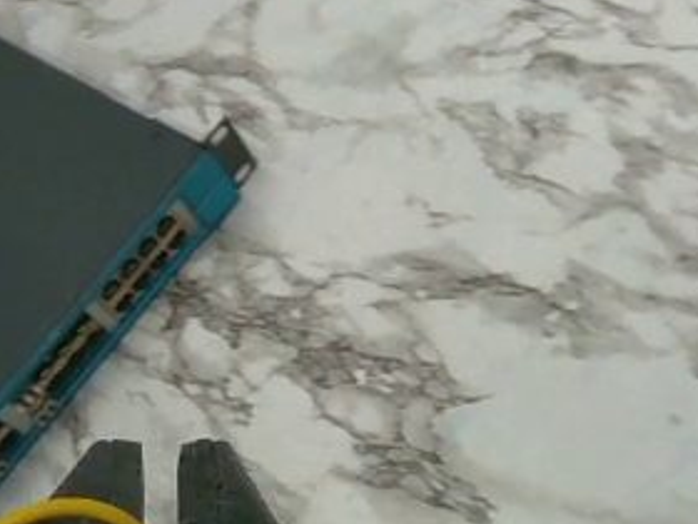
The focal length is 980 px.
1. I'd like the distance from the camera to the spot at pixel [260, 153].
approx. 53.4 cm
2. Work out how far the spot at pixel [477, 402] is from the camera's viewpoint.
approx. 42.4 cm
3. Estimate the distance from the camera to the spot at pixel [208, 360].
approx. 47.7 cm
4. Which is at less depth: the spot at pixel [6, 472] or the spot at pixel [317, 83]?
the spot at pixel [6, 472]
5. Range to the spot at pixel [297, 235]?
approx. 49.8 cm
